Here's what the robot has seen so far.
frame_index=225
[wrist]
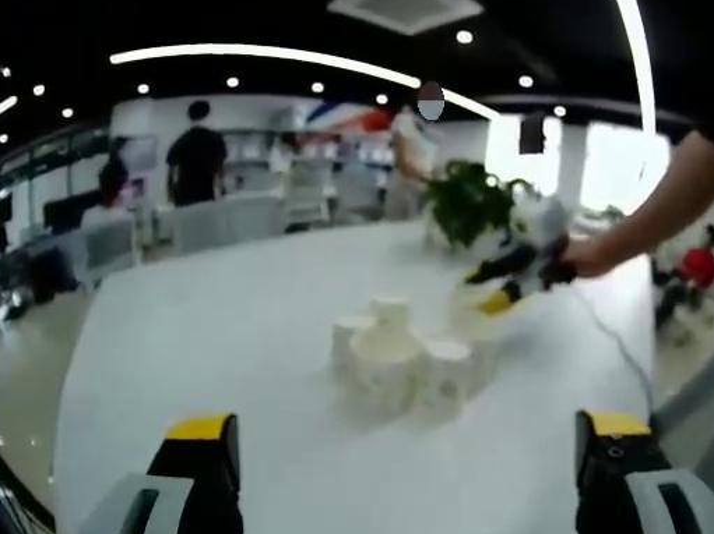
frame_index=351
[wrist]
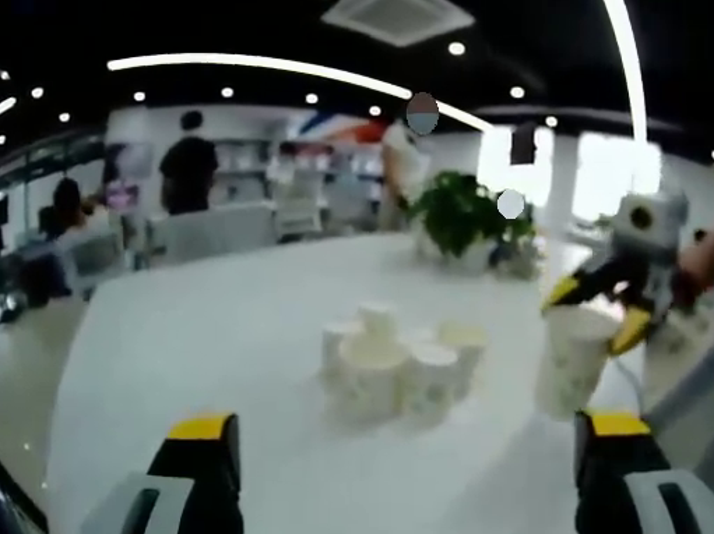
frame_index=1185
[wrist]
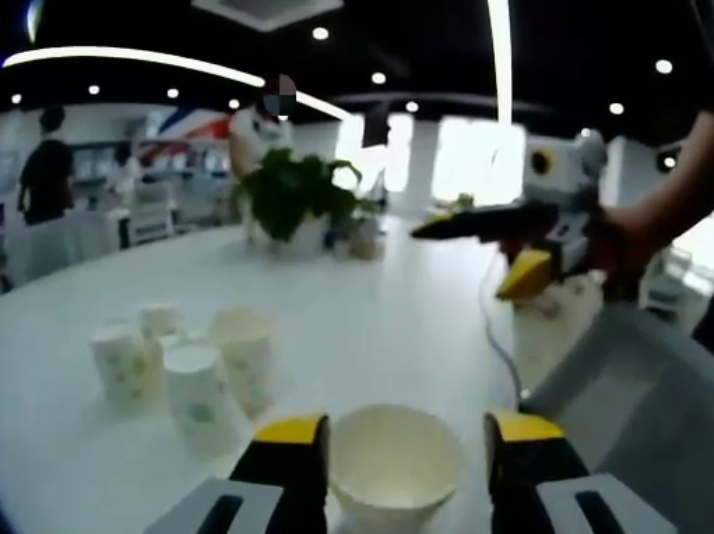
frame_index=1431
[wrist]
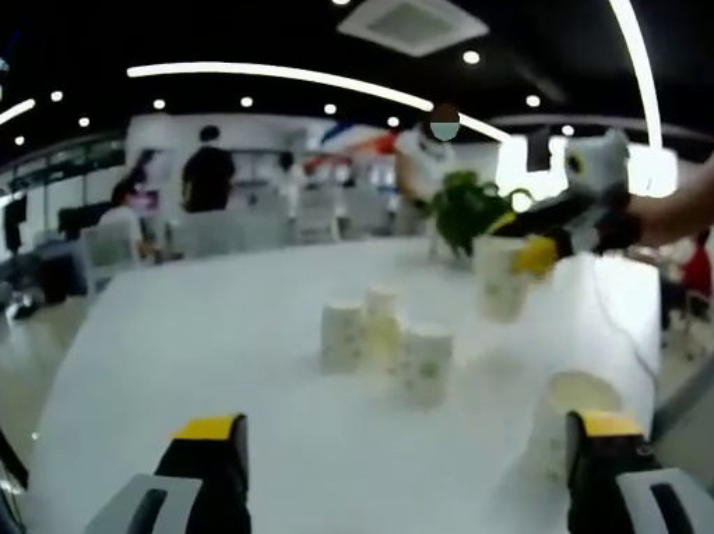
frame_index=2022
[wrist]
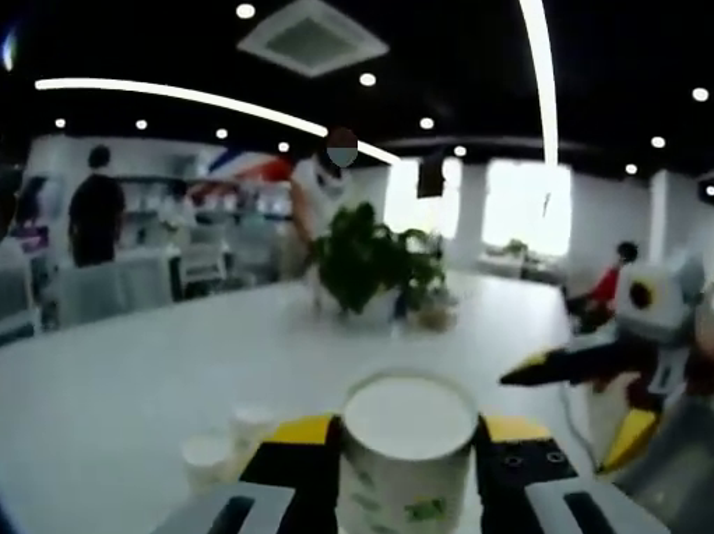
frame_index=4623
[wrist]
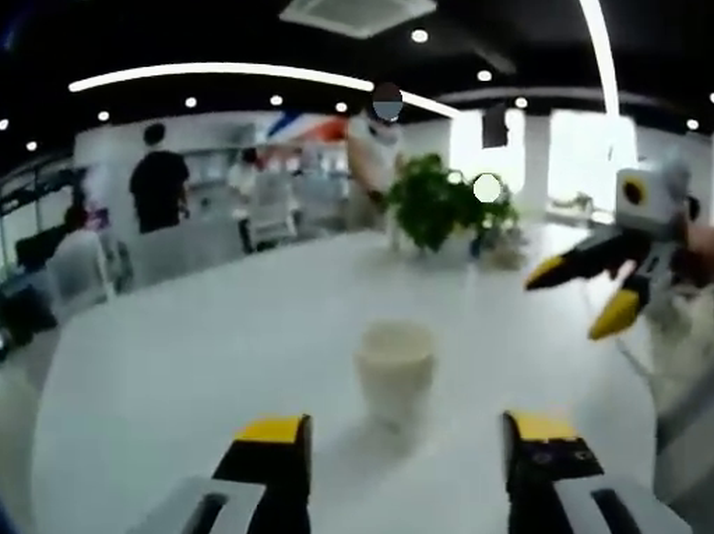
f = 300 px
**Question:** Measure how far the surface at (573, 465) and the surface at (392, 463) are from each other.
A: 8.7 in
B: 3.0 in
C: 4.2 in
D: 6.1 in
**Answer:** A

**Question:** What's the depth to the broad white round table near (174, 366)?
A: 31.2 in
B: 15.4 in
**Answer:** B

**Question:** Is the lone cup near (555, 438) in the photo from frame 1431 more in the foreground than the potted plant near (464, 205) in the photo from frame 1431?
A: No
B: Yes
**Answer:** B

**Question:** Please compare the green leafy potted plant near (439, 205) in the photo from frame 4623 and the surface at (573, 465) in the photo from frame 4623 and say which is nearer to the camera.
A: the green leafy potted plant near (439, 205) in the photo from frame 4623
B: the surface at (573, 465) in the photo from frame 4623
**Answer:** B

